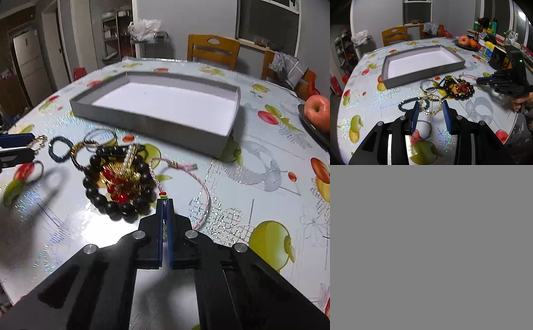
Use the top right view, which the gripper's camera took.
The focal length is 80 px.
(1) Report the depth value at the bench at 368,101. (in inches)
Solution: 6.8 inches
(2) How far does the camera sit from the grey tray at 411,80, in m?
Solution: 0.226 metres
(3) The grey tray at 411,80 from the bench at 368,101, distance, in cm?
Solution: 15.4 centimetres
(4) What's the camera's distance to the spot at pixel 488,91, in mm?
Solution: 209 millimetres
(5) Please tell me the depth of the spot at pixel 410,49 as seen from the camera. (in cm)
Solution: 34.1 centimetres
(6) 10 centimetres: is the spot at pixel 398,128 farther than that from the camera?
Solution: nope
